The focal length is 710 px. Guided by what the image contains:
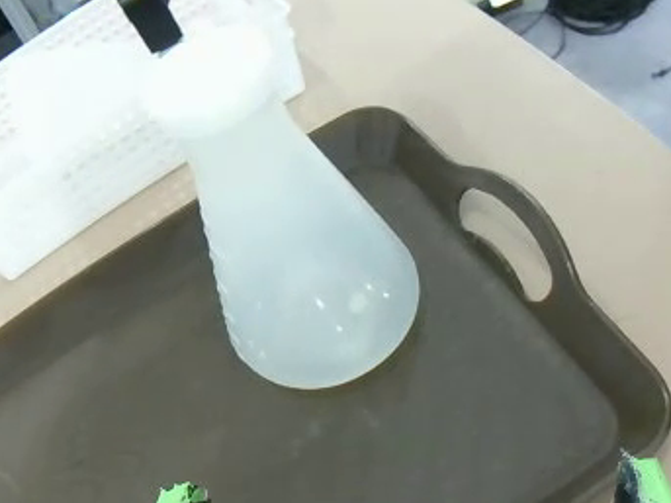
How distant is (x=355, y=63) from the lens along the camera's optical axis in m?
0.55

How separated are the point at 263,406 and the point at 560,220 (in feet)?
0.65

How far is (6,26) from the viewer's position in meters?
2.59

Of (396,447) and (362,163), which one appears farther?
(362,163)

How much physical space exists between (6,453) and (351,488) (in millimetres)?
228

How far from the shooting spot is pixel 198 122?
251 millimetres

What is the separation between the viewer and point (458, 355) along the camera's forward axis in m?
0.35

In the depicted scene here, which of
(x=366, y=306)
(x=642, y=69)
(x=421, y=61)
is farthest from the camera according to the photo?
(x=642, y=69)

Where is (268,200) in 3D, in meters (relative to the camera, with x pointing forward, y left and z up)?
(0.282, 0.027, 0.020)

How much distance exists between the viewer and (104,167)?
0.48m

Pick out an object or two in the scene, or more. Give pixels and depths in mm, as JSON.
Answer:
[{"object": "brown tray", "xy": [517, 429], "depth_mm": 320}]

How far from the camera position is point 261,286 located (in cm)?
30.8

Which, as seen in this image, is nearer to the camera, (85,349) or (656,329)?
(656,329)

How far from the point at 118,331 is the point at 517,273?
24.6 centimetres

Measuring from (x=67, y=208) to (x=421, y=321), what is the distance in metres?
0.28

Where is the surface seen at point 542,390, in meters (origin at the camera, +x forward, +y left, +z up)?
(0.329, -0.100, -0.067)

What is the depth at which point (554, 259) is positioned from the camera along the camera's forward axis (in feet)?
1.12

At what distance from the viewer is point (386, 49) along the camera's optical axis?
548 millimetres
